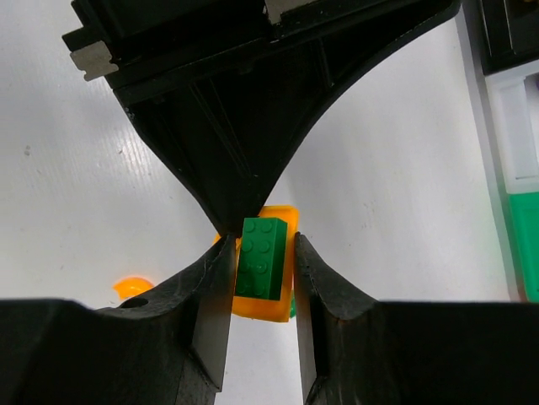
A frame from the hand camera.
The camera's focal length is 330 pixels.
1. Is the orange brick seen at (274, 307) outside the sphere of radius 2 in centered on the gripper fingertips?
no
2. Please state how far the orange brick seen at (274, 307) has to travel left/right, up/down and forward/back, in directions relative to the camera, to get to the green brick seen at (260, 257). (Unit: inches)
left: 0.2 in; up: 0.8 in; back: 0.1 in
